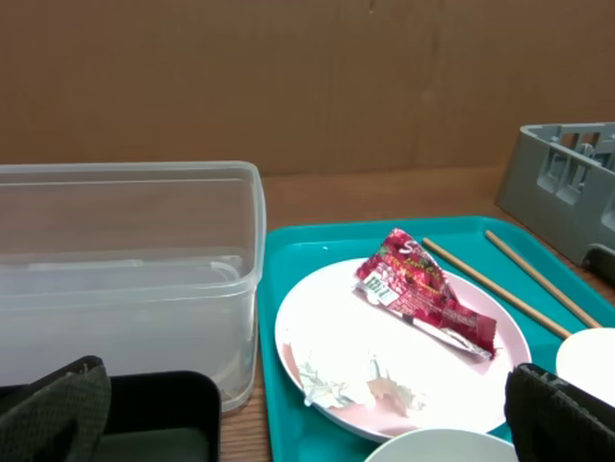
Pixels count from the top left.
What lateral offset do the fingertips have to make up to be aligned with the grey rack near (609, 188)? -> Right: 11.6 in
How far are the gripper fingertips from the thin wooden chopstick near (527, 308)? -> Roughly 13.0 in
Determine whether the teal tray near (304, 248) is within 6.2 in of the end-effector fingertips. Write 1 for yes and 0 for no. -> 0
How far does the TCP still need to travel forward to reach the level of the grey rack? -> Roughly 12.3 in
